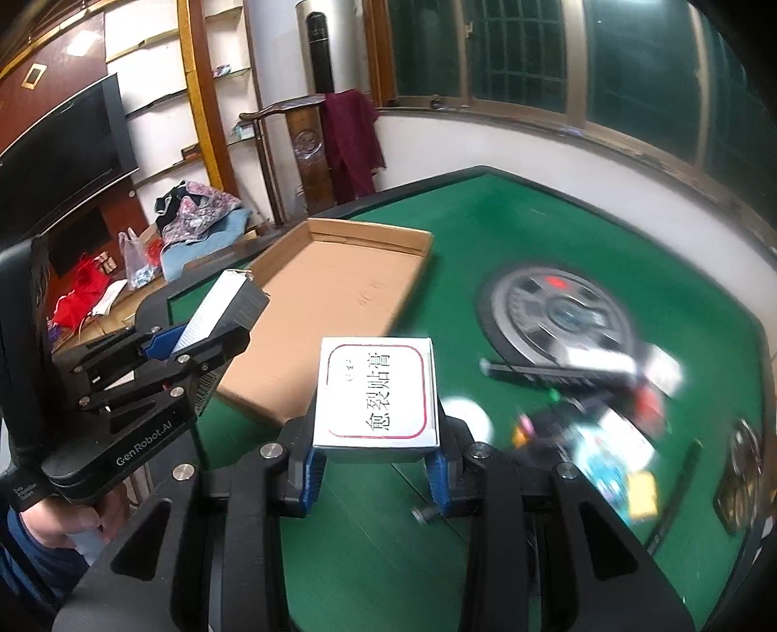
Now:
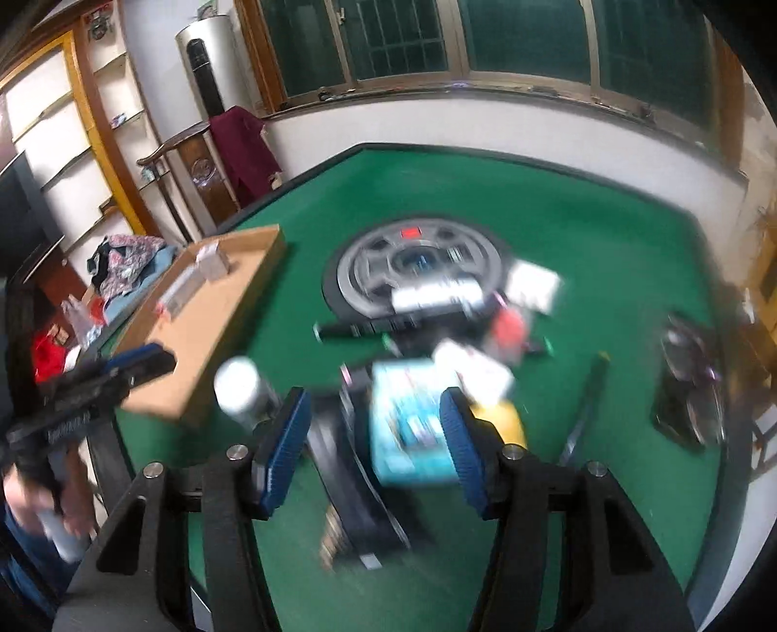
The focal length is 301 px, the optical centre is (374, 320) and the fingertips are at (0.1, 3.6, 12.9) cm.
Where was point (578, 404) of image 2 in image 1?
[677, 480]
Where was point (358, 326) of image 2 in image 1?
[531, 373]
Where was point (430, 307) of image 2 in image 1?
[603, 373]
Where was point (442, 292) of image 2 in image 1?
[609, 359]
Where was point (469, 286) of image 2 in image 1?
[625, 359]
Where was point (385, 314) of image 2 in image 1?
[551, 365]
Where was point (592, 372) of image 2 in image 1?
[688, 455]
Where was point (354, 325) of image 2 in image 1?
[524, 369]
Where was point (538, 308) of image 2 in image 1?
[665, 390]
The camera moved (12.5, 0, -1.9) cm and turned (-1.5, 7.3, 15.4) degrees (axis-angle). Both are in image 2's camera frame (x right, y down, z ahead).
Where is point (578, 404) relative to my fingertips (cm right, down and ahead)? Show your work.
Match in image 1: (677, 480)
Lens distortion: too large to triangulate
Depth ≈ 19.1 cm
Right of the camera ≈ 16.2 cm
Down from the camera ≈ 6.6 cm
Offset = (right, down, depth) - fingertips = (16.2, 6.6, 19.1) - (0.1, 3.6, 12.9) = (16.1, 3.0, 6.2) cm
Between the fingers? no
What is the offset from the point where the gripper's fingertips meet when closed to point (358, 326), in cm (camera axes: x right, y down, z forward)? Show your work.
Match in image 1: (531, 373)
Lens distortion: too large to triangulate
Depth ≈ 27.5 cm
Right of the camera = (x - centre x) × depth / focal length = (358 - 374) × 27.5 / 301 = -1.5 cm
Down from the camera = (y - centre y) × depth / focal length = (326 - 320) × 27.5 / 301 = 0.5 cm
Offset = (right, down, depth) - fingertips = (-1.5, 0.5, 27.5) - (0.1, 3.6, 12.9) = (-1.6, -3.1, 14.6) cm
Between the fingers? no
